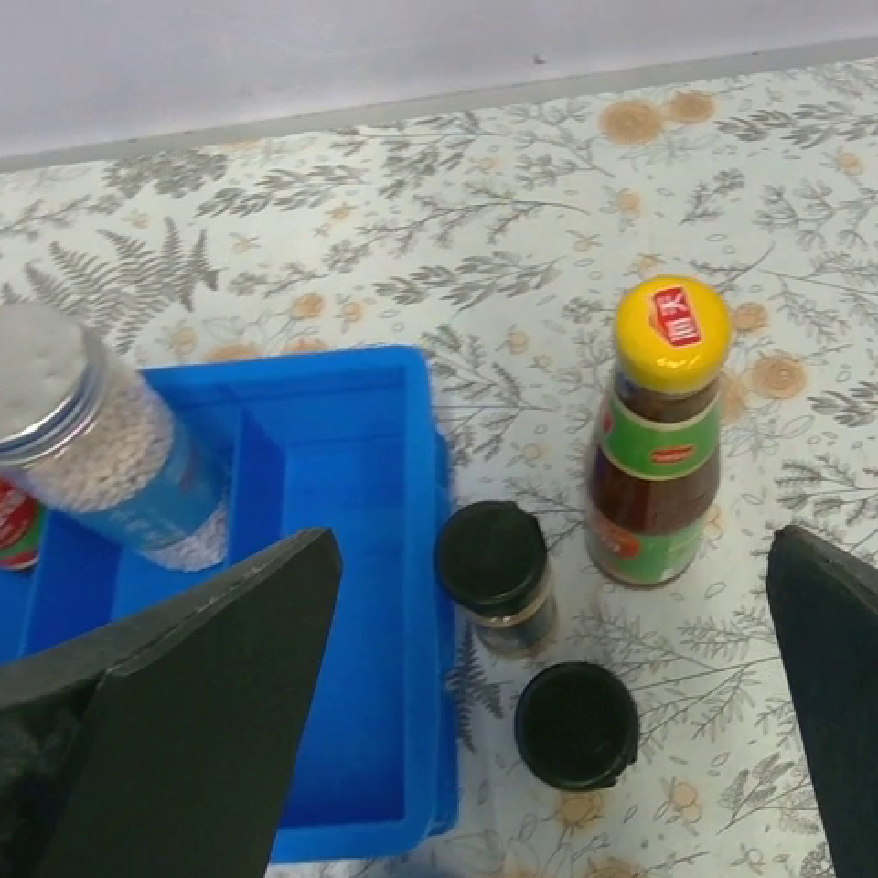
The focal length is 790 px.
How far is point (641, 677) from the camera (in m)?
0.363
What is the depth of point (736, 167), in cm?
48.8
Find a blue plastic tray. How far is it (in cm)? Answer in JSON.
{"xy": [321, 425], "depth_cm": 38.4}
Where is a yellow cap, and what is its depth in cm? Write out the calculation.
Position in the image: (672, 319)
Edges: (673, 277), (673, 394)
Size in the image = 394 - 277 = 117 px
True size ≈ 3.3 cm
Depth = focal length · true size / size in the image = 790 · 3.3 / 117 = 22.3 cm
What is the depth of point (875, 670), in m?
0.100
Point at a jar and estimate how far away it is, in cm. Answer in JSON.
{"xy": [35, 401], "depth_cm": 25.9}
